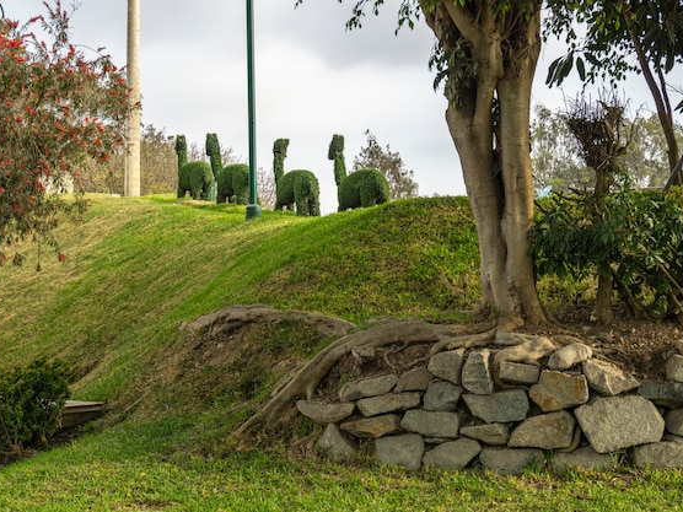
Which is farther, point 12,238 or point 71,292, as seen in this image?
point 71,292

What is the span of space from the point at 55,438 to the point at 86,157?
364 centimetres

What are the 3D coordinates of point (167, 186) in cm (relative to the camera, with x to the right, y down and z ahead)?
(-957, -385, 4166)

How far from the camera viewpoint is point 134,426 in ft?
26.9

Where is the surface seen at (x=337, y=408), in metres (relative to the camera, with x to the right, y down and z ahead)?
(-0.04, 1.30, 6.48)

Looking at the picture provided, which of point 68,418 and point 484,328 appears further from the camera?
point 68,418

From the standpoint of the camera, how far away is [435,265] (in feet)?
33.3

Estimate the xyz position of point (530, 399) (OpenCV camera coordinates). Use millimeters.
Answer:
(1452, 1107, 5863)

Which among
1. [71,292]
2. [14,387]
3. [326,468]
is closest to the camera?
[326,468]

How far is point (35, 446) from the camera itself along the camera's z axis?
27.4 feet

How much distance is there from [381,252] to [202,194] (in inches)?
574

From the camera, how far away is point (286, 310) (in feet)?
31.7

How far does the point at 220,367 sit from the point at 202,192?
15.9 metres

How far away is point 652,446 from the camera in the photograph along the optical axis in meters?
5.67

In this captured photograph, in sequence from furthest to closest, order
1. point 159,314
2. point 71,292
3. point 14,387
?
point 71,292, point 159,314, point 14,387

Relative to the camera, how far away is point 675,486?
538cm

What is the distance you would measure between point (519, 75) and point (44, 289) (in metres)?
14.6

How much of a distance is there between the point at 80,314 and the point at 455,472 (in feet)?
37.4

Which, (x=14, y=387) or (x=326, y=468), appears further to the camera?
(x=14, y=387)

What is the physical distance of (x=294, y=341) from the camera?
8.92 meters

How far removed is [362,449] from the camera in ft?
20.5

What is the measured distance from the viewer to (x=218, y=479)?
6.12 m

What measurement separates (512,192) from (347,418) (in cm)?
249
